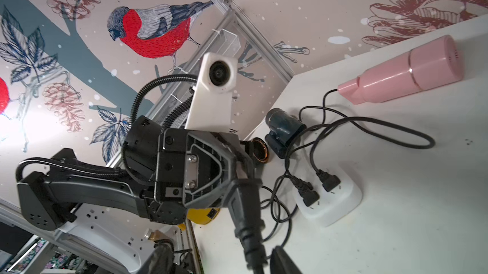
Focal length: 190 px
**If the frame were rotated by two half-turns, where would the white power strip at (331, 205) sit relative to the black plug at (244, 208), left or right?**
Right.

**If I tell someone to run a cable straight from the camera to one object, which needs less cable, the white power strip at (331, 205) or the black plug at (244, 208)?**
The black plug.

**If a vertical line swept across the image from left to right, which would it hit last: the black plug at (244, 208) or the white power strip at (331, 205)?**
The white power strip.

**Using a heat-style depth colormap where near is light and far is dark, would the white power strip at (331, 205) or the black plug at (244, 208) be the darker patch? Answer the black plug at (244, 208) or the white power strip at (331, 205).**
The white power strip.

